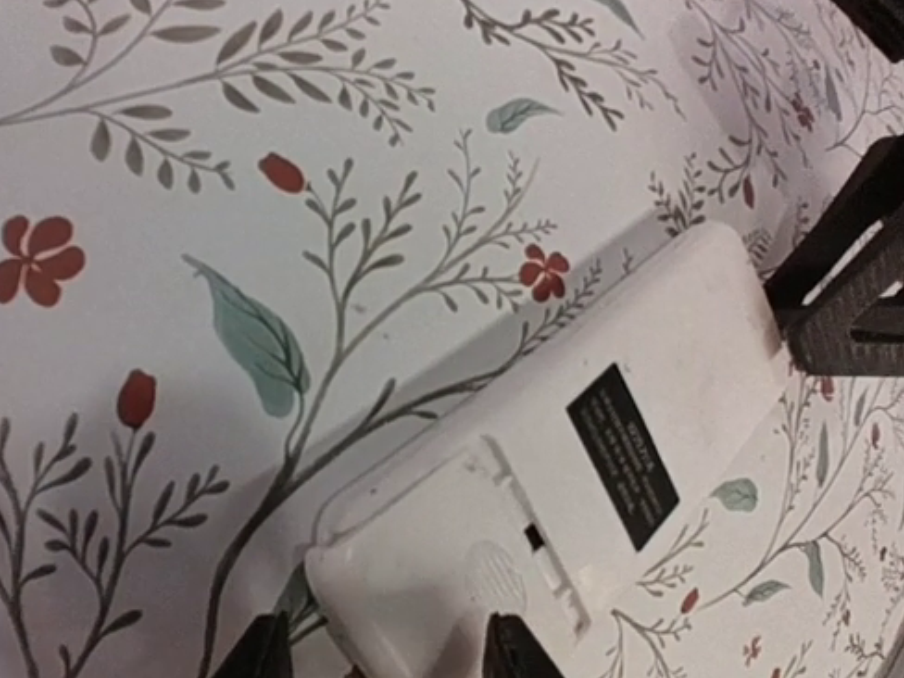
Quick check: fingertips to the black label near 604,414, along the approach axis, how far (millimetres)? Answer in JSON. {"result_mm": 38}
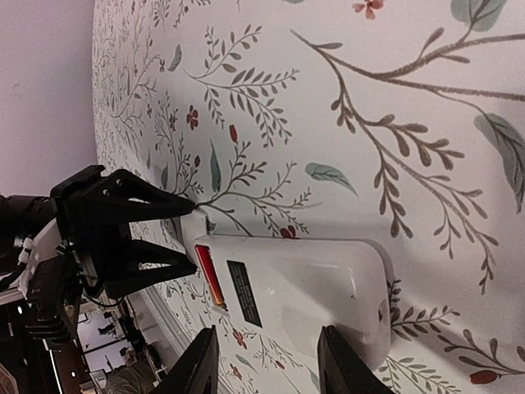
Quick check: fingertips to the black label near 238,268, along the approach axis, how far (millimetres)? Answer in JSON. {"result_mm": 46}
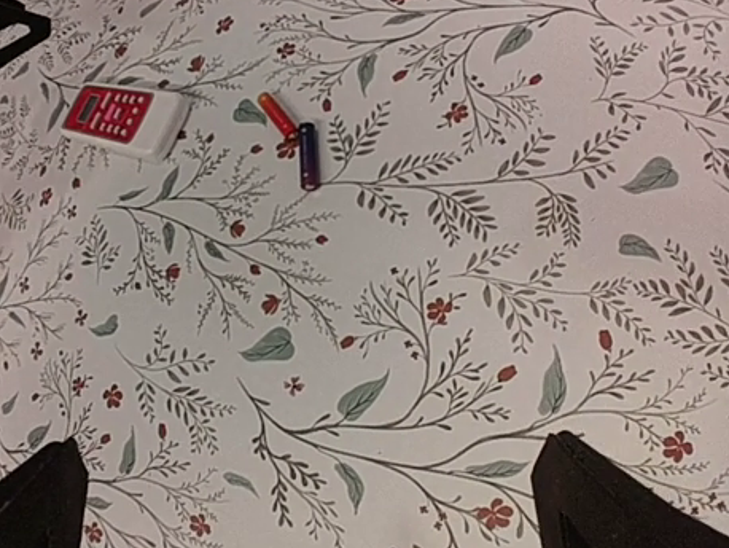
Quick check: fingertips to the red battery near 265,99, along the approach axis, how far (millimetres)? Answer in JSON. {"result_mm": 289}
